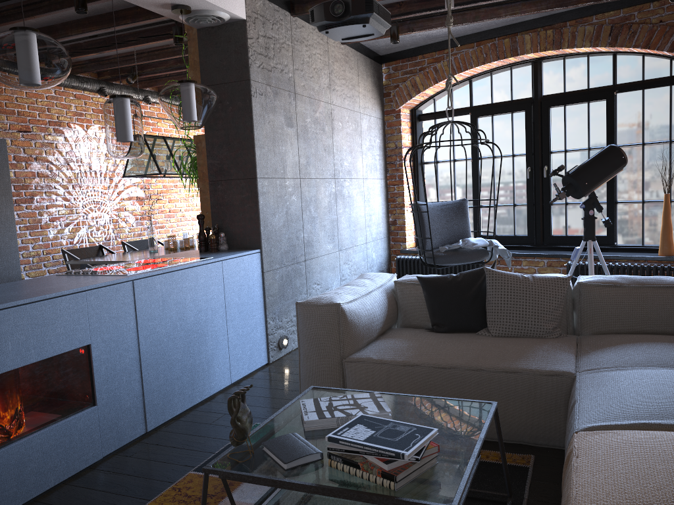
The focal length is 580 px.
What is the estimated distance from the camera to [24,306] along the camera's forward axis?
7.84 feet

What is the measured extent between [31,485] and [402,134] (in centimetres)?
519

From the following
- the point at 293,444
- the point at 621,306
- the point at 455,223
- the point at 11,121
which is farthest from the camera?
the point at 11,121

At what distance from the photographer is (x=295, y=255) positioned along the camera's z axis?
182 inches

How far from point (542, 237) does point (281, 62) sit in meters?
3.20

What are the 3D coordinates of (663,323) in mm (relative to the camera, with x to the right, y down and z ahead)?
(1673, 347, 2994)

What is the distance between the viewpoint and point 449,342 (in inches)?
120

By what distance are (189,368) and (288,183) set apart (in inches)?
68.0

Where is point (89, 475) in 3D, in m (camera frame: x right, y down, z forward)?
(-1.12, 0.99, 2.64)

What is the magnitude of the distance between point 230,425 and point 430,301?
1.30m

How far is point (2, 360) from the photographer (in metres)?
2.30

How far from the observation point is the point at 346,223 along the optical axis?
560cm

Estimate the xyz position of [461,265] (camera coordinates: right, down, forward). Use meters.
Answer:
(1.27, 0.10, 5.99)

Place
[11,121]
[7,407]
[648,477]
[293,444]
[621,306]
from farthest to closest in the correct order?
1. [11,121]
2. [621,306]
3. [7,407]
4. [293,444]
5. [648,477]

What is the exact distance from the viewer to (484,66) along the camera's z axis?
19.3ft

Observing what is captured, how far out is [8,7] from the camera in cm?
433

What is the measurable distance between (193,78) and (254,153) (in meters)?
0.84

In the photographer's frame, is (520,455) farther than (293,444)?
Yes

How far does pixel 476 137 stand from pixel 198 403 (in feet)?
13.9

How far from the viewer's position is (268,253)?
4.22 metres

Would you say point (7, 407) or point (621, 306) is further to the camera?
point (621, 306)

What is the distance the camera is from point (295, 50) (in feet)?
15.2

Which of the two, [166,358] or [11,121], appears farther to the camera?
[11,121]
